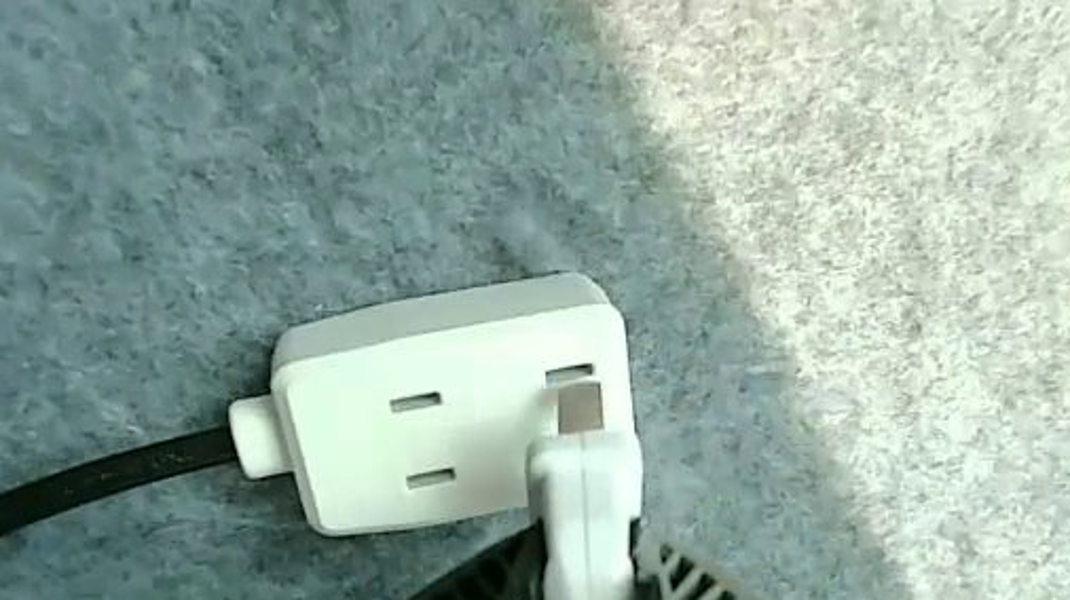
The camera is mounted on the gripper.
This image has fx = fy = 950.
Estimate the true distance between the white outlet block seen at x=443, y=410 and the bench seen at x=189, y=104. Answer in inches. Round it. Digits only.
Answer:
2
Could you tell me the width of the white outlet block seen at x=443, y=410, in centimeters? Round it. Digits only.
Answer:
3
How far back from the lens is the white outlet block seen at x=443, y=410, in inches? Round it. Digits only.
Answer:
5
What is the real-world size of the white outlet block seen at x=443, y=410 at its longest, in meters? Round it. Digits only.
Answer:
0.06
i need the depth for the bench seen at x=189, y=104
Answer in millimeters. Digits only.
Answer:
129
